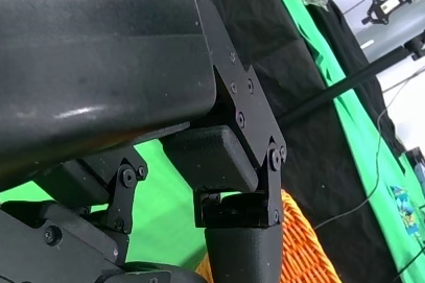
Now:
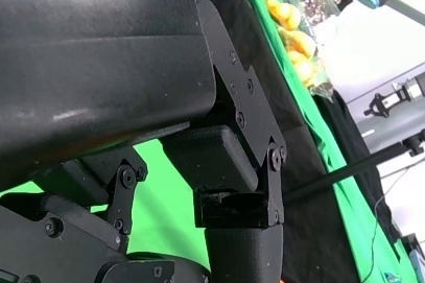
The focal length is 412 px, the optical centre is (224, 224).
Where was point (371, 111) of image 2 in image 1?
[369, 18]
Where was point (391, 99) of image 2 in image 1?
[390, 3]
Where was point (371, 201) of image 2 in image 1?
[373, 114]
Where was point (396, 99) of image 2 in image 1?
[395, 2]
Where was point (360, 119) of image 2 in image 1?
[359, 29]
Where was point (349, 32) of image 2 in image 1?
out of view
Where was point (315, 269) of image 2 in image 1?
[321, 189]
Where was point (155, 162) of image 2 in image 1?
hidden
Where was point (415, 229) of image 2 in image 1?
[418, 141]
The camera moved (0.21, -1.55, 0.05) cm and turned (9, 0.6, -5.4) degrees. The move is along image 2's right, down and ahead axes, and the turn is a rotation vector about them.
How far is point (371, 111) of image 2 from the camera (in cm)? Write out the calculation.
Same point in image 1: (369, 18)
Lens distortion: small
With the camera's turn undone = (369, 18) rotated by (-9, -0.6, 5.4) degrees = (370, 107)
Parallax in y = 107 − 111 = -4 px, too small to triangulate
Depth ≈ 134.9 cm
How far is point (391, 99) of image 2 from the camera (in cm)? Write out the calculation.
Same point in image 1: (390, 3)
Lens distortion: small
With the camera's turn undone = (390, 3) rotated by (-9, -0.6, 5.4) degrees = (390, 96)
Parallax in y = 96 − 99 = -3 px, too small to triangulate
Depth ≈ 131.9 cm
